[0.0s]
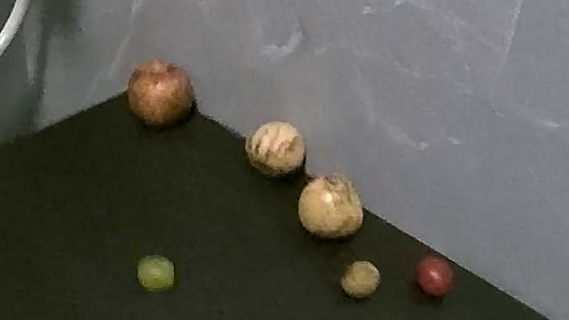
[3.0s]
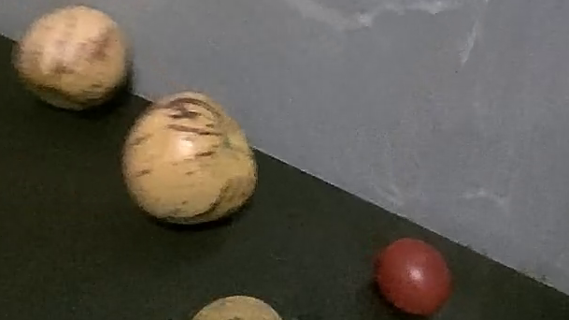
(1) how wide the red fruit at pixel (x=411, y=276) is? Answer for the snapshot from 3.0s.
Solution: 3.2 centimetres
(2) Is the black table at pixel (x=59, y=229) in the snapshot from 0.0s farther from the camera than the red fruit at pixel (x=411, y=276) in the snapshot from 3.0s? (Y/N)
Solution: Y
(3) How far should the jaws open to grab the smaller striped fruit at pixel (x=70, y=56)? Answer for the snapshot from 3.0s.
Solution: 5.1 centimetres
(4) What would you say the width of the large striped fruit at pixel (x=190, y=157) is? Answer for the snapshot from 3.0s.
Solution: 5.2 centimetres
